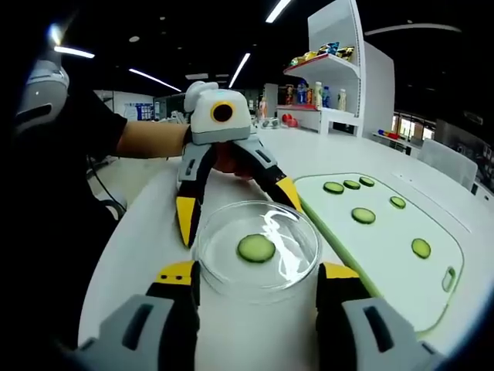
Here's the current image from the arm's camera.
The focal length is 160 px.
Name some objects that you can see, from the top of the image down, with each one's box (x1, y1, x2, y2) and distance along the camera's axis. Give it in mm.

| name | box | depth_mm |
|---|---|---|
| white shelf | [284, 54, 360, 82] | 856 |
| blue bottle | [297, 80, 306, 104] | 1031 |
| white bottle | [313, 82, 323, 111] | 875 |
| blue bottle | [323, 86, 330, 108] | 1076 |
| white bottle | [337, 89, 347, 111] | 928 |
| white shelf | [321, 107, 362, 126] | 852 |
| green cucumber slice | [359, 176, 375, 187] | 251 |
| green cucumber slice | [343, 180, 360, 190] | 242 |
| green cucumber slice | [323, 182, 344, 194] | 230 |
| green cucumber slice | [351, 208, 376, 224] | 164 |
| green cucumber slice | [237, 234, 276, 263] | 134 |

